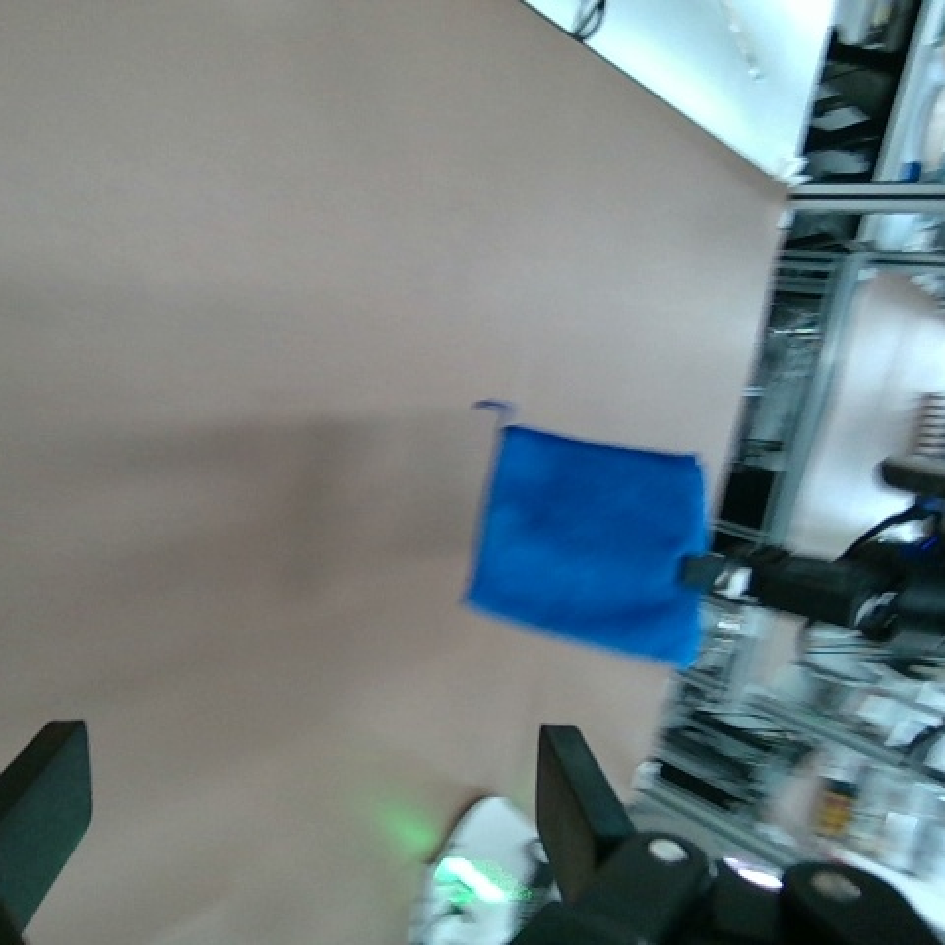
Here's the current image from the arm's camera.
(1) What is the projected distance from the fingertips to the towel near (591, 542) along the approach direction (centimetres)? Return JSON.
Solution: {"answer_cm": 38.7}
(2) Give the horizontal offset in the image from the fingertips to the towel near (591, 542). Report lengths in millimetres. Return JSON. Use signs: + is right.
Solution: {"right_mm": 176}
